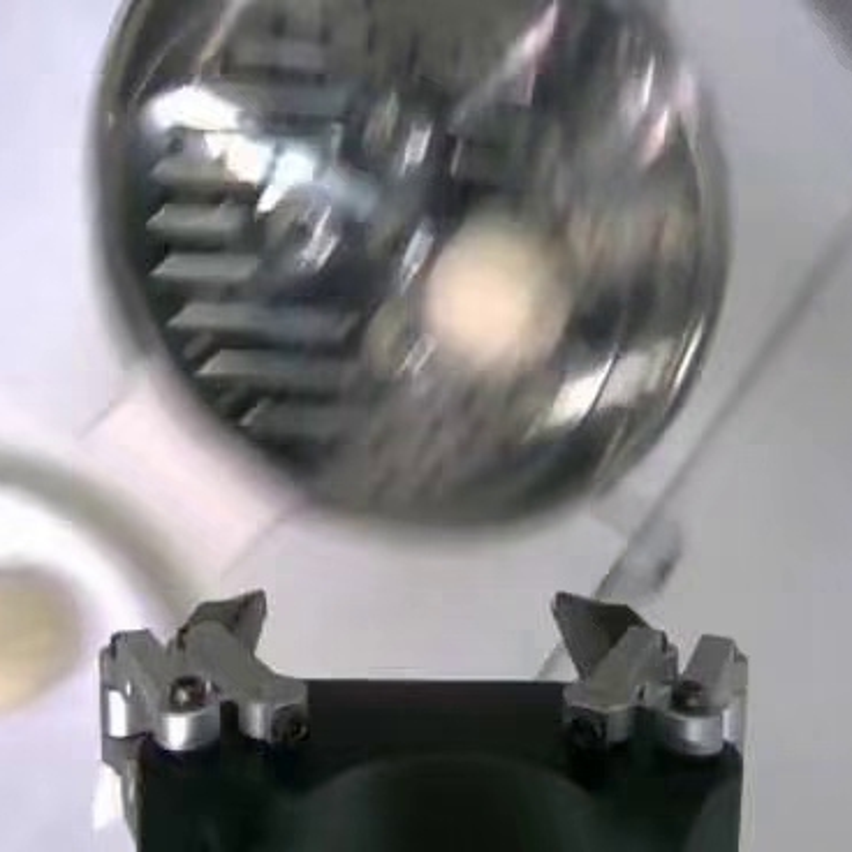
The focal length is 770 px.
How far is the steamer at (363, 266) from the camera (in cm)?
36.1
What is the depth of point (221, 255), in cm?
36.4
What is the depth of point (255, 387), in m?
0.36
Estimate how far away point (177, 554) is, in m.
0.50
